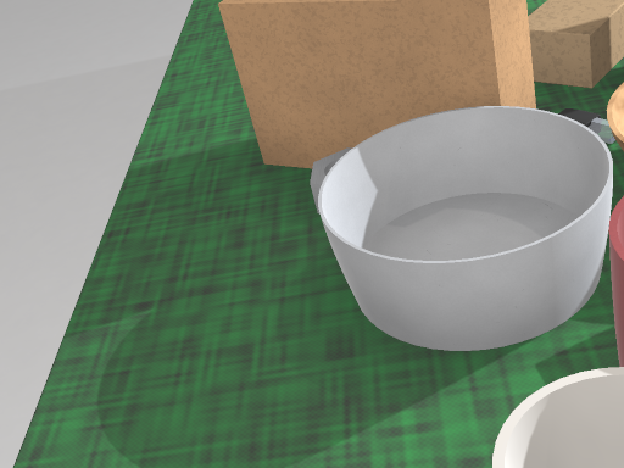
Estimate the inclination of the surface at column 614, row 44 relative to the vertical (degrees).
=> 0
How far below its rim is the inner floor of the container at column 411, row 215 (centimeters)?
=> 4.7
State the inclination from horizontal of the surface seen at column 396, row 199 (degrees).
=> 81
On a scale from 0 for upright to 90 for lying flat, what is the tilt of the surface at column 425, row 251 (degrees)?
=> 90
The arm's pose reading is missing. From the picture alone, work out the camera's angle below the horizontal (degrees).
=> 33
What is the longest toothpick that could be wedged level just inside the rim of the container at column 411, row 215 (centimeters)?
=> 12.6
